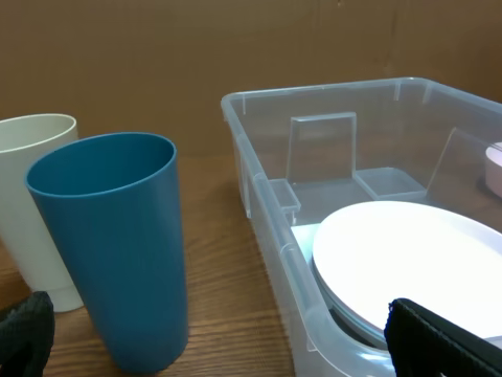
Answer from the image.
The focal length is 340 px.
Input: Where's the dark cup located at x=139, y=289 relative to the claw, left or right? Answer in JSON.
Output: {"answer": "left"}
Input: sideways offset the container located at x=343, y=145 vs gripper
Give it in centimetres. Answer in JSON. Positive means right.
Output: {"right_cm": 17}
